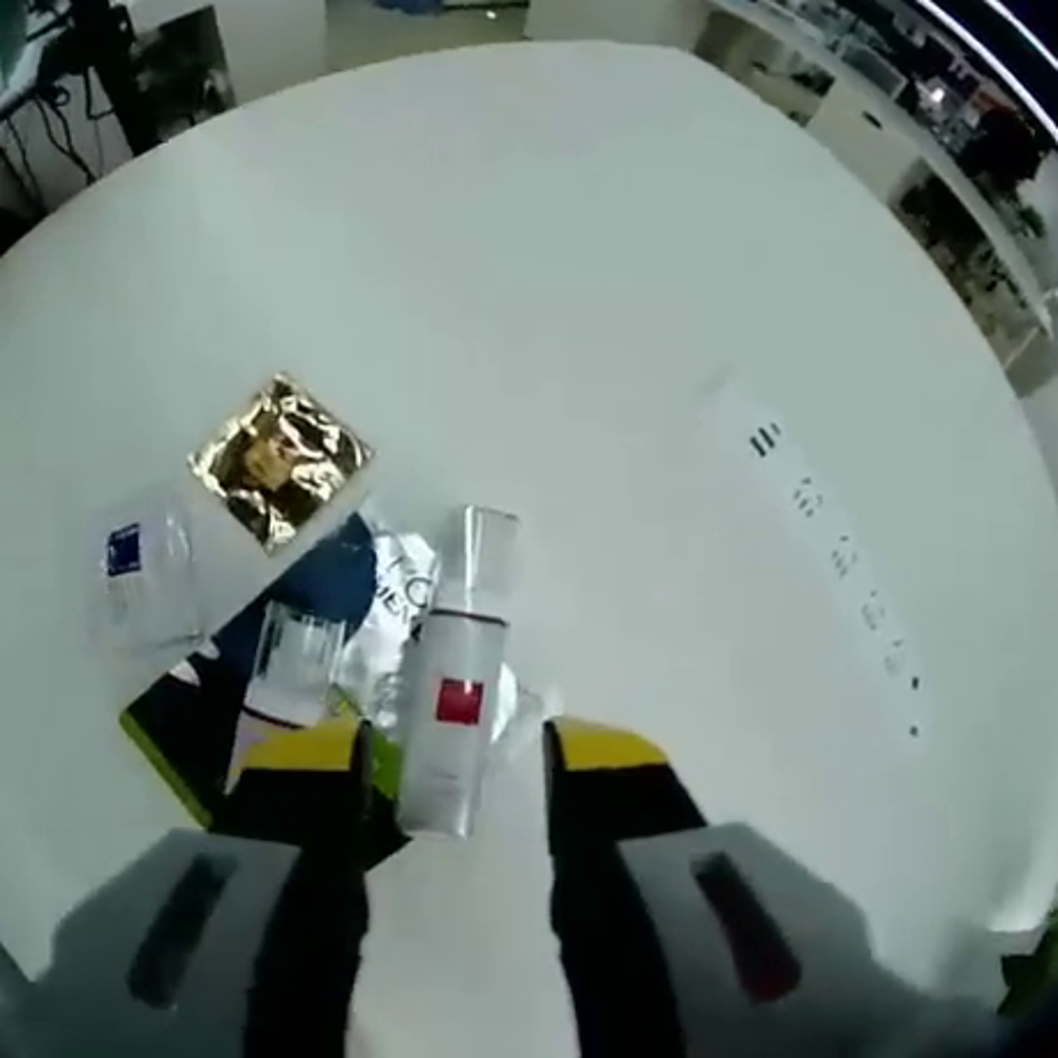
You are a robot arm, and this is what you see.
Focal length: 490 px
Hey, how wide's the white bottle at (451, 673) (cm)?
3.1 cm.
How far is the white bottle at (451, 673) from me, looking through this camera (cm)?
15.4 cm.
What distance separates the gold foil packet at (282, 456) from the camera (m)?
0.203 m.
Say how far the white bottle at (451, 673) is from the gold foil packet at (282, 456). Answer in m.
0.118 m.
